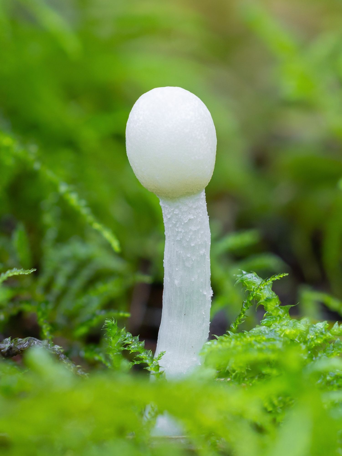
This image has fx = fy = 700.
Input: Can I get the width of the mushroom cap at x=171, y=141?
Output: 0.5 inches
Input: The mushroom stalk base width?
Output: 0.3 inches
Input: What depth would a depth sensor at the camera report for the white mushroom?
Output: 4.0 inches
